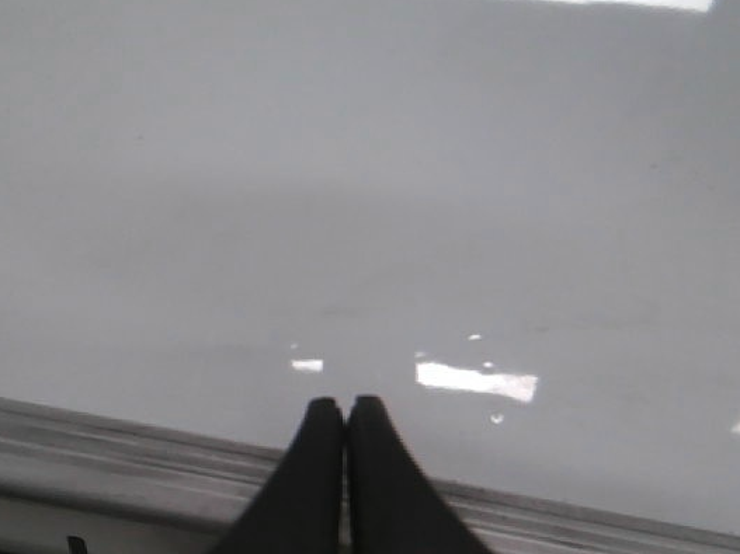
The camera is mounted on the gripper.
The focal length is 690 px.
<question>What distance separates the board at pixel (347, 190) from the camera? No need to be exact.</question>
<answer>The depth is 17 centimetres.</answer>
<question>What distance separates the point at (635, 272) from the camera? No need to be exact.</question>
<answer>The depth is 16 centimetres.</answer>
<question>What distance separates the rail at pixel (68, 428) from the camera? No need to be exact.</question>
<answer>The depth is 17 centimetres.</answer>
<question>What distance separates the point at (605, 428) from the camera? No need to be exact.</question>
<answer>The depth is 16 centimetres.</answer>
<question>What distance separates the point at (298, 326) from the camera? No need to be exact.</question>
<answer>The depth is 17 centimetres.</answer>
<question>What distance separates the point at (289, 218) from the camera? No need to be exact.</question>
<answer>The depth is 17 centimetres.</answer>
